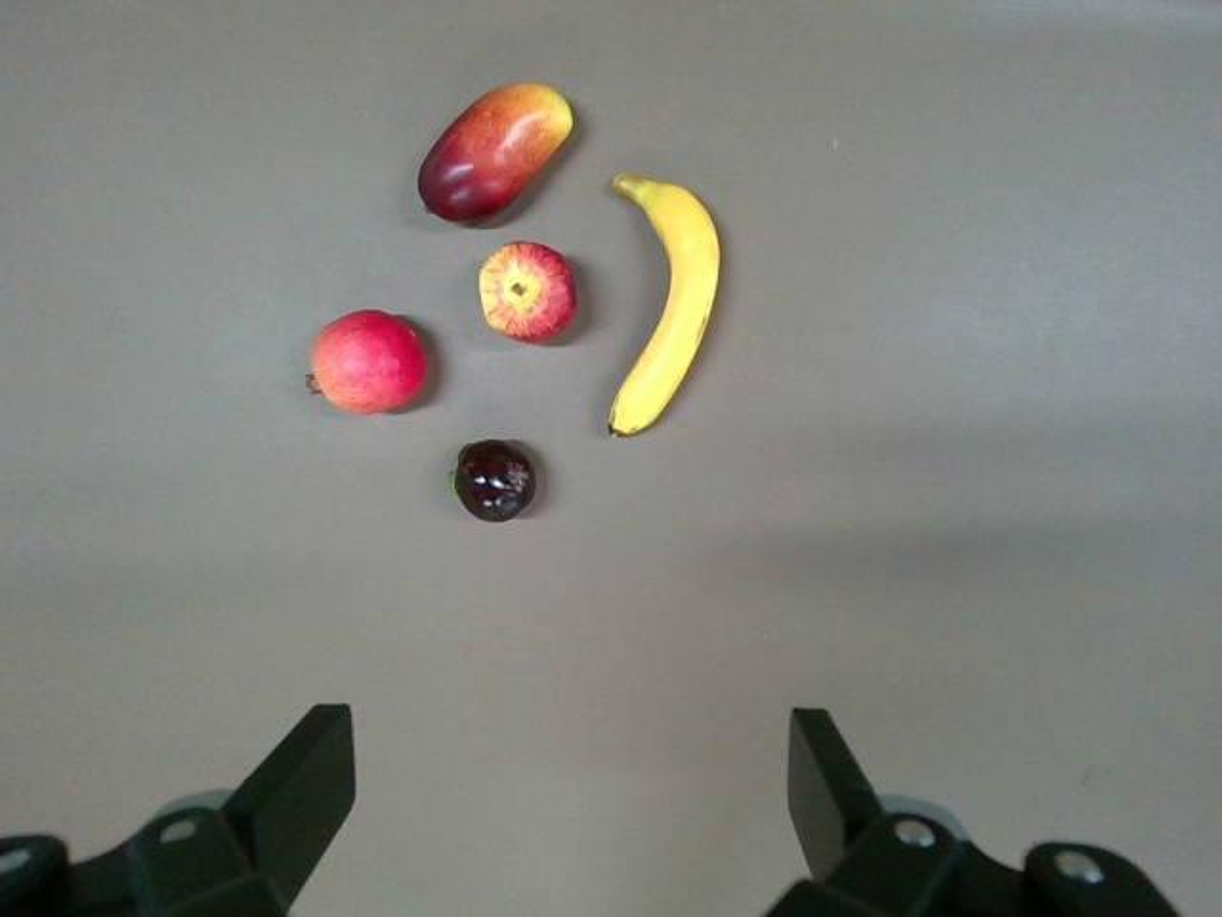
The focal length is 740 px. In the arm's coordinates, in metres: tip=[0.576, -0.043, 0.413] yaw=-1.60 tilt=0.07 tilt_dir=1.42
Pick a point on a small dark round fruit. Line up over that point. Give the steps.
Small dark round fruit: at (493, 476)
Going straight down, the gripper lands at: (640, 503)
Offset right in the picture ≈ -0.103 m
Offset up in the picture ≈ 0.027 m
Picture right, in the arm's axes = (cos(yaw), sin(yaw)) = (cos(-1.60), sin(-1.60)) = (-0.029, -1.000)
Picture up, in the arm's axes = (-sin(yaw), cos(yaw)) = (1.000, -0.029)
Move = offset right · picture right + offset up · picture up = -0.103 · (-0.029, -1.000) + 0.027 · (1.000, -0.029) = (0.030, 0.102) m
New position = tip + move = (0.576, -0.043) + (0.030, 0.102) = (0.606, 0.059) m
Distance to move = √(0.030² + 0.102²) = 0.106 m
Lined up before the move (within 0.02 m)? 0.106 ≥ 0.02, so no
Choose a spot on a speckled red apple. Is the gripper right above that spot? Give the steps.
Speckled red apple: at (527, 297)
Going straight down, the gripper lands at: (640, 503)
Offset right in the picture ≈ -0.071 m
Offset up in the picture ≈ 0.150 m
Picture right, in the arm's axes = (cos(yaw), sin(yaw)) = (cos(-1.60), sin(-1.60)) = (-0.029, -1.000)
Picture up, in the arm's axes = (-sin(yaw), cos(yaw)) = (1.000, -0.029)
Move = offset right · picture right + offset up · picture up = -0.071 · (-0.029, -1.000) + 0.150 · (1.000, -0.029) = (0.152, 0.067) m
New position = tip + move = (0.576, -0.043) + (0.152, 0.067) = (0.728, 0.024) m
Distance to move = √(0.152² + 0.067²) = 0.166 m
Lined up (within 0.02 m)? 0.166 ≥ 0.02, so no
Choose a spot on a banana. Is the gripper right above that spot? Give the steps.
Banana: at (680, 220)
Going straight down, the gripper lands at: (640, 503)
Offset right in the picture ≈ 0.033 m
Offset up in the picture ≈ 0.205 m
Picture right, in the arm's axes = (cos(yaw), sin(yaw)) = (cos(-1.60), sin(-1.60)) = (-0.029, -1.000)
Picture up, in the arm's axes = (-sin(yaw), cos(yaw)) = (1.000, -0.029)
Move = offset right · picture right + offset up · picture up = 0.033 · (-0.029, -1.000) + 0.205 · (1.000, -0.029) = (0.204, -0.039) m
New position = tip + move = (0.576, -0.043) + (0.204, -0.039) = (0.780, -0.082) m
Distance to move = √(0.204² + (-0.039)²) = 0.208 m
Lined up (within 0.02 m)? 0.208 ≥ 0.02, so no
